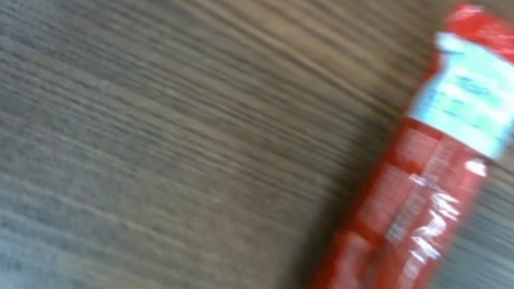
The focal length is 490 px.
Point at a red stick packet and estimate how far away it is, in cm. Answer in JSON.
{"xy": [481, 82], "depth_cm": 12.2}
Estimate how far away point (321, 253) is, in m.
0.137
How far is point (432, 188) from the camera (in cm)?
12.6
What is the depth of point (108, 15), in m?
0.117
